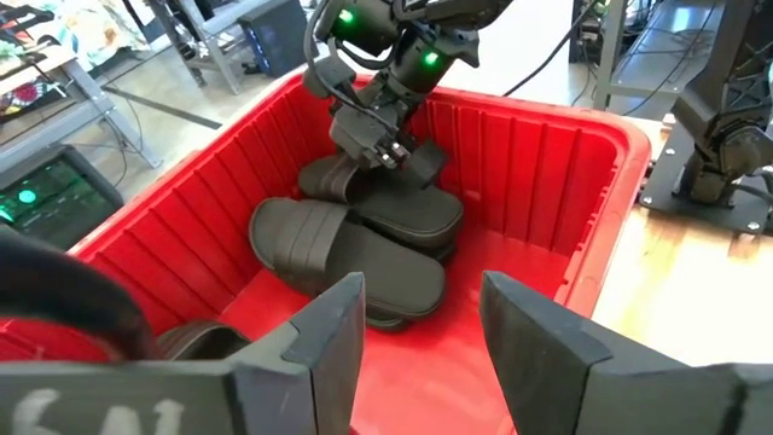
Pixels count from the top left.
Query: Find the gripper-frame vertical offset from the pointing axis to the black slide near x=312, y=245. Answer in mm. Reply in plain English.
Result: Shift 120 millimeters down.
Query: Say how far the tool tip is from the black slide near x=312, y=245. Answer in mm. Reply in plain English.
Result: 344 millimeters, roughly.
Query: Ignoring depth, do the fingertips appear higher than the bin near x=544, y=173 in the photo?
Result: No.
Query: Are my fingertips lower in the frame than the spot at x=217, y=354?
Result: No.
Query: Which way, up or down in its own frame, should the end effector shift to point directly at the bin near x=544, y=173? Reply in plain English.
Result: It's down in the gripper's frame.
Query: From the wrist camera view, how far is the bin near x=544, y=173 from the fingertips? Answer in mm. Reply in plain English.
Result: Around 357 millimeters, I'd say.
